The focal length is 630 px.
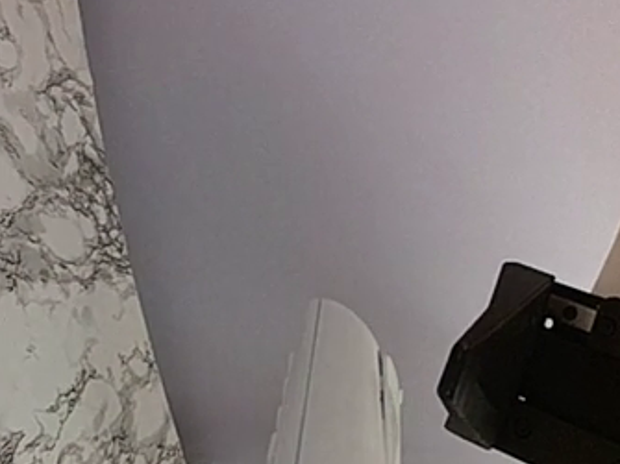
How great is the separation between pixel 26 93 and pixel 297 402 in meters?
0.497

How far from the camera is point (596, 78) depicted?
26.26 inches

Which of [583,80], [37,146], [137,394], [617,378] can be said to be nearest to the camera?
[617,378]

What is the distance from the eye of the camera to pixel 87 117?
641 millimetres

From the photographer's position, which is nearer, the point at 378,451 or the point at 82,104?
the point at 378,451

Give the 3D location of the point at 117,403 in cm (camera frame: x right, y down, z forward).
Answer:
(-18.7, 16.3, 56.7)

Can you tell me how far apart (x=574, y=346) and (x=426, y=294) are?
0.500 meters

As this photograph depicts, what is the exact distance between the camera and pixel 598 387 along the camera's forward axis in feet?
0.649

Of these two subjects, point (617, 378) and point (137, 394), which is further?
point (137, 394)

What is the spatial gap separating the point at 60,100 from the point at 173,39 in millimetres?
174

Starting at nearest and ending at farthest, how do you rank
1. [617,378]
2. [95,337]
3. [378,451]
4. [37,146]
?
1. [378,451]
2. [617,378]
3. [37,146]
4. [95,337]

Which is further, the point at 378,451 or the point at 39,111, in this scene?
the point at 39,111

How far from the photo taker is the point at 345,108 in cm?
68.9

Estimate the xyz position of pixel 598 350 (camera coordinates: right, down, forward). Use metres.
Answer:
(0.100, 0.040, 0.198)

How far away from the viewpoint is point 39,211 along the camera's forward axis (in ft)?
1.636

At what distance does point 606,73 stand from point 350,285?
0.395m

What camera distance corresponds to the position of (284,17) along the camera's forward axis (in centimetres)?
68.5

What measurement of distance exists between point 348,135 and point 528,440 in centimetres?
52.3

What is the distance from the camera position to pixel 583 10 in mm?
661

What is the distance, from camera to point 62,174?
0.557 meters

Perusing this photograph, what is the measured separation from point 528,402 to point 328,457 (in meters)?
0.141

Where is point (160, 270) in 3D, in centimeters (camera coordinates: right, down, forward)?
(-17.6, 4.4, 71.9)

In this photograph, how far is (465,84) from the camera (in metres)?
0.679
